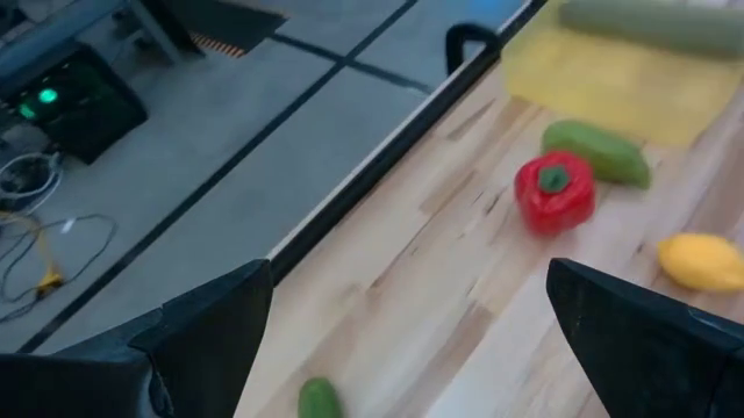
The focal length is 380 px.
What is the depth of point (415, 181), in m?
0.507
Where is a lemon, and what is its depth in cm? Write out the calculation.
Pixel: (701, 260)
Opposite edges: (700, 235), (700, 289)
Apparent span = 289 − 235 = 54 px
Physical span ≈ 5.0 cm
Distance = focal length × physical span / apparent span = 380 × 5.0 / 54 = 35.2 cm
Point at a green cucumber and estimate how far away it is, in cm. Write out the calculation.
Pixel: (613, 156)
Opposite edges: (549, 128), (650, 179)
Apparent span = √((650 − 549)² + (179 − 128)²) = 113 px
Physical span ≈ 12.2 cm
Distance = focal length × physical span / apparent span = 380 × 12.2 / 113 = 41.0 cm
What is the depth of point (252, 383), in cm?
40.7
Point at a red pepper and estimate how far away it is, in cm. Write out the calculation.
Pixel: (553, 181)
Opposite edges: (543, 155), (571, 228)
Apparent span = √((571 − 543)² + (228 − 155)²) = 78 px
Physical span ≈ 7.9 cm
Distance = focal length × physical span / apparent span = 380 × 7.9 / 78 = 38.5 cm
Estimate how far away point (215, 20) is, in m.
2.975
